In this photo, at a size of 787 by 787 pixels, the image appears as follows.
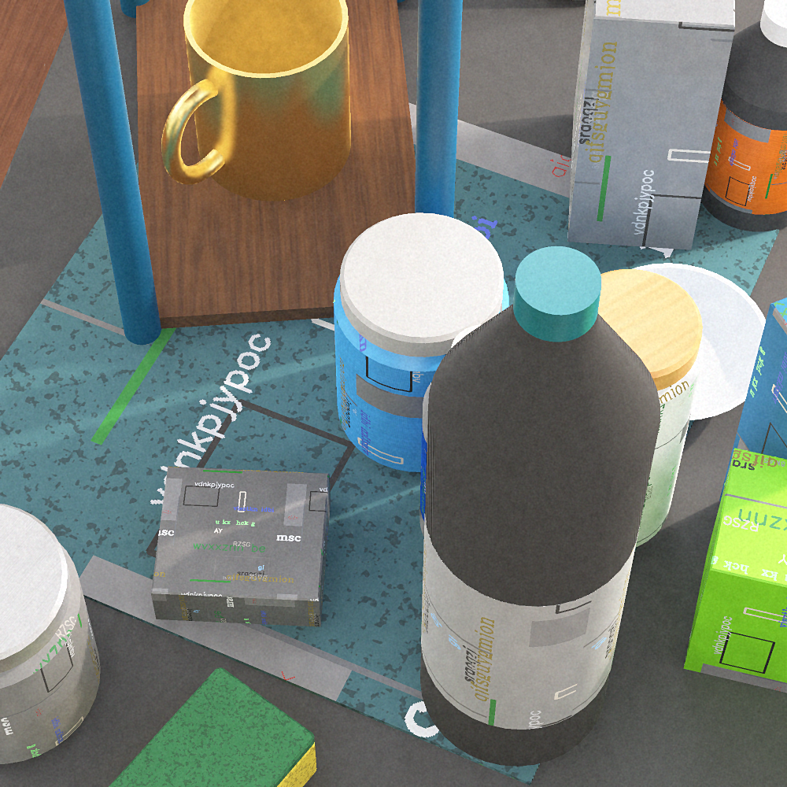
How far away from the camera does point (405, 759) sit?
0.94 m

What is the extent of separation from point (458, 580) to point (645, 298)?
6.51 inches

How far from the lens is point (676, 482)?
102.7 centimetres

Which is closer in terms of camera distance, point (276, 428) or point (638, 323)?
point (638, 323)

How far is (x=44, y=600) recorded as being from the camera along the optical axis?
34.46 inches

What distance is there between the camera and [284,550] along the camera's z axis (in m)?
0.97

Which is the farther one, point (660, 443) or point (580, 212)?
point (580, 212)

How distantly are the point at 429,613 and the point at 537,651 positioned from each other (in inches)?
2.24

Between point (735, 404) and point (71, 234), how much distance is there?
0.37 m

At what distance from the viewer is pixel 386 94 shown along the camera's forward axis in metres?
1.16

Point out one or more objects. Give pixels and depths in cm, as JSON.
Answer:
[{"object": "bottle", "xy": [532, 515], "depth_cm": 75.2}, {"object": "box", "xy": [242, 546], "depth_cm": 97.1}]

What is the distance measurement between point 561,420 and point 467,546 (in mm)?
85

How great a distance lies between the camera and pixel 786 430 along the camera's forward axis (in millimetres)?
915

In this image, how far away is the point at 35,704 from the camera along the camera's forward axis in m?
0.90

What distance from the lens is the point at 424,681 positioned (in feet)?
3.08

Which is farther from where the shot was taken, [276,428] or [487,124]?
[487,124]

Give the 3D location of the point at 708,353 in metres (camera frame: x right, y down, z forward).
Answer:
(0.165, -0.021, 1.064)

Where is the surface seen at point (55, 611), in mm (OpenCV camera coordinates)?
(-145, 94, 874)
